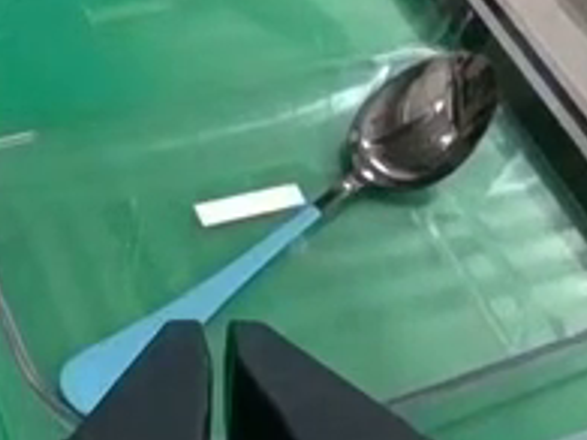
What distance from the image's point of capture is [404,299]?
0.350 m

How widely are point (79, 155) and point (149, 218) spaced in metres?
0.035

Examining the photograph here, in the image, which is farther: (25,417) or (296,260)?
(296,260)

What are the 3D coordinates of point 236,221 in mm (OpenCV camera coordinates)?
(-21, 0, 347)

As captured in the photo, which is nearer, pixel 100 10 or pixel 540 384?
pixel 540 384

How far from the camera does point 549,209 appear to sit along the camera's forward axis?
1.279ft

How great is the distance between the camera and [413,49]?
42.0 centimetres

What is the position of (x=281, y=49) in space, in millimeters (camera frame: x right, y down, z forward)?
(-6, -69, 400)

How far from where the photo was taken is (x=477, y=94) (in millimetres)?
364

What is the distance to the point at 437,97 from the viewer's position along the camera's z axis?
1.176ft

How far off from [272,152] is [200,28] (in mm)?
65

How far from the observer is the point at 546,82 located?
1.339 feet

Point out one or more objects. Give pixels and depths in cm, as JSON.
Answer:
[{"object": "blue-teal spoon", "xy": [371, 164], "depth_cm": 36.0}]

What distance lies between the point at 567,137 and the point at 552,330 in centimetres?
8.1

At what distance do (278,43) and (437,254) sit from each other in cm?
10.8

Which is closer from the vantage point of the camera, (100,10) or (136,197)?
(136,197)

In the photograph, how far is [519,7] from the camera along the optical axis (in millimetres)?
429

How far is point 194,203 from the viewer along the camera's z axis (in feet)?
1.139
